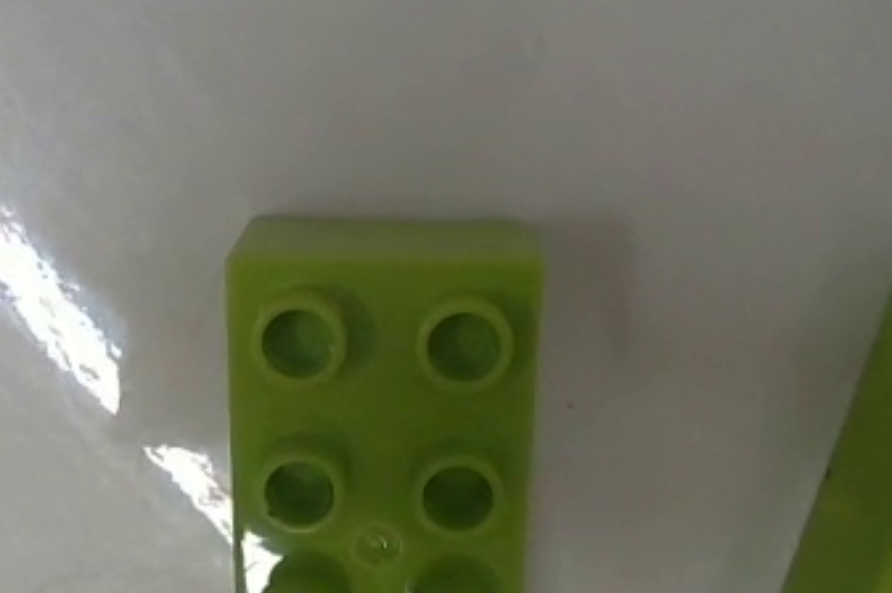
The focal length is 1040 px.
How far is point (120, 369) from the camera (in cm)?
12.8
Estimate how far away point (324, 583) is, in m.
0.114
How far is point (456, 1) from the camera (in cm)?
11.3
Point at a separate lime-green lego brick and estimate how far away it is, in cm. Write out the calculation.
Pixel: (382, 340)
Endpoints: (235, 502), (524, 506)
Size in the image = √((524 − 235)² + (506 − 502)²) = 289 px
True size ≈ 3.1 cm
Distance from the camera = focal length × true size ÷ size in the image = 1040 × 3.1 ÷ 289 = 11.2 cm
